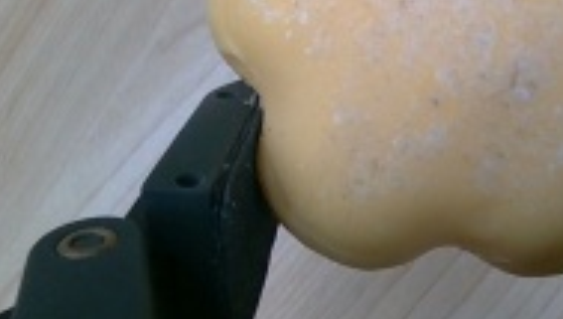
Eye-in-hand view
(1) How far from the camera would you say pixel (251, 16) is (centimeters)?
Solution: 7.7 centimeters
(2) From the camera, how far is pixel (522, 201) (centimeters)?
Solution: 7.1 centimeters
(3) Checking: how far is pixel (99, 120) from my camera right now (centimeters)?
Solution: 20.9 centimeters
(4) What's the camera's distance to pixel (156, 7) (centimeters)?
Solution: 20.1 centimeters
